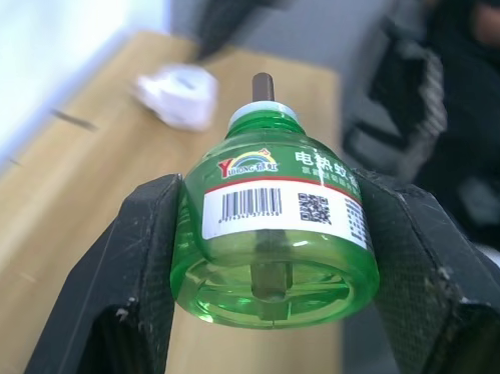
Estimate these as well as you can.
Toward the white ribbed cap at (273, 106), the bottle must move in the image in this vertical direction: up.
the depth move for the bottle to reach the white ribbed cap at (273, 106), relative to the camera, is farther
